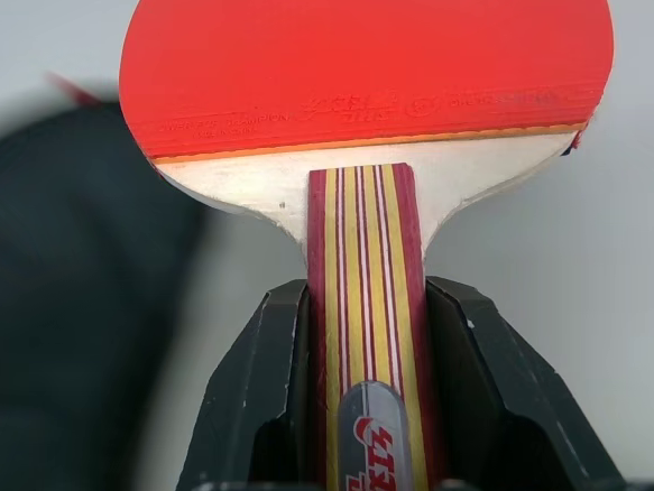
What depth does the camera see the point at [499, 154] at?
~109 mm.
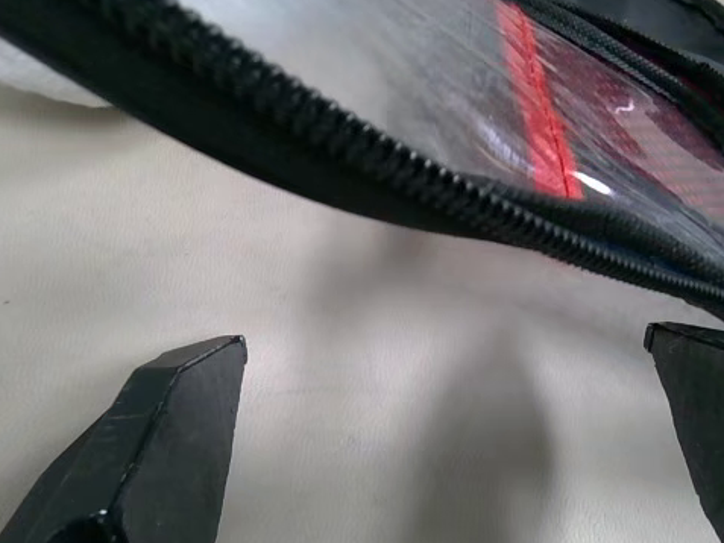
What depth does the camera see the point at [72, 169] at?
~135 mm.
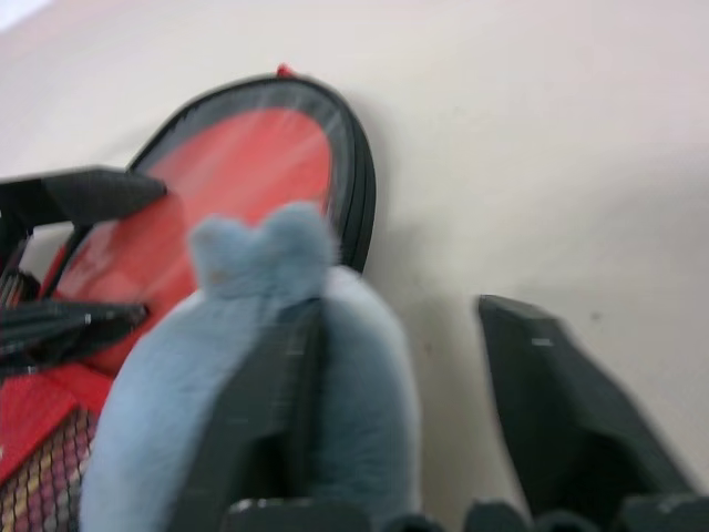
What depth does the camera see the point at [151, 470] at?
~84 mm.
